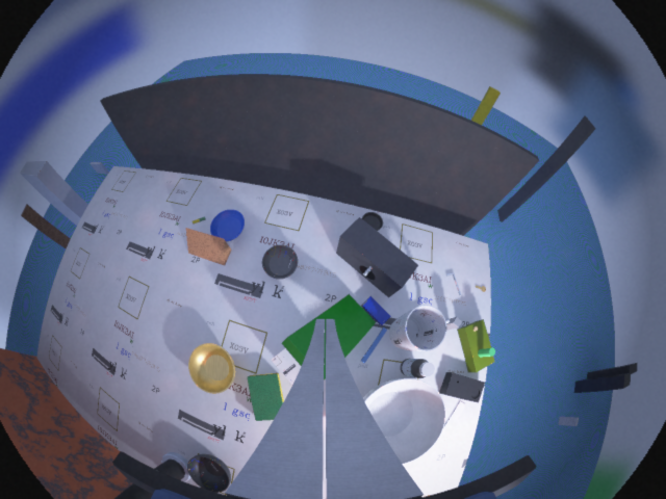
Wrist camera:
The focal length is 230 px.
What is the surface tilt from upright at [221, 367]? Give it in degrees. 89 deg.
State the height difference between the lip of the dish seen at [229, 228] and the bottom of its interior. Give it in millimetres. 19 mm.
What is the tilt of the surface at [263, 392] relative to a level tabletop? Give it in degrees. 0 deg.
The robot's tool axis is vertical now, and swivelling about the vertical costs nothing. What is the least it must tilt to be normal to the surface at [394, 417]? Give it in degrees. 0 deg.
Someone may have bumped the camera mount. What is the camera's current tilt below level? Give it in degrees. 65 deg.
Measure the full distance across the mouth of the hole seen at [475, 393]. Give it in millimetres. 30 mm.
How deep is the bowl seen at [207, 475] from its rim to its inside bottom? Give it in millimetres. 47 mm.
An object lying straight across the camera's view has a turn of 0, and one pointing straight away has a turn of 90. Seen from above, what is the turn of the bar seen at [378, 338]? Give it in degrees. 54 deg.
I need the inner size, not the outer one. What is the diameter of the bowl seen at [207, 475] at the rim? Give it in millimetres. 105 mm.
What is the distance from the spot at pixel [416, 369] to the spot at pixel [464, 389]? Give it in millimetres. 188 mm.
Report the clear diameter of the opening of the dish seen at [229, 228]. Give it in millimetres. 99 mm.
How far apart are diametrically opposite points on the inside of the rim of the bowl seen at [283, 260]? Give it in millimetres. 86 mm.
